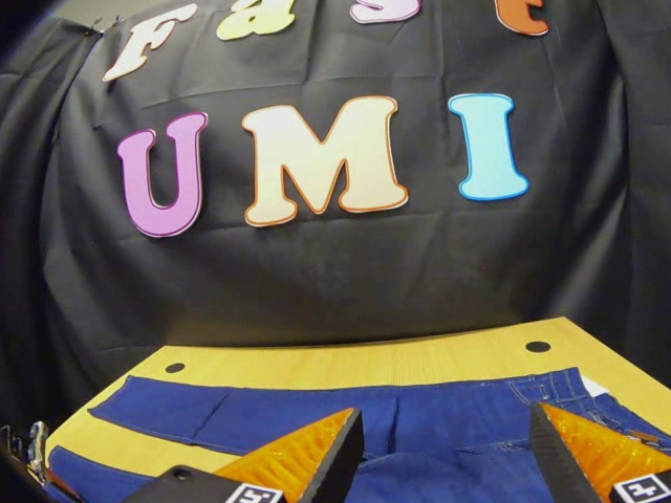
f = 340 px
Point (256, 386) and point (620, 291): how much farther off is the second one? Approximately 14.0 centimetres
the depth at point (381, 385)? Approximately 57.2 centimetres
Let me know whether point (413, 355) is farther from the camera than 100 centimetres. No
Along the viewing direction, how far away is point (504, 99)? Approximately 73.2 centimetres
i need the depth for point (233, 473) Approximately 9.0 centimetres
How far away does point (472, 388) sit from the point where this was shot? Approximately 49.5 centimetres
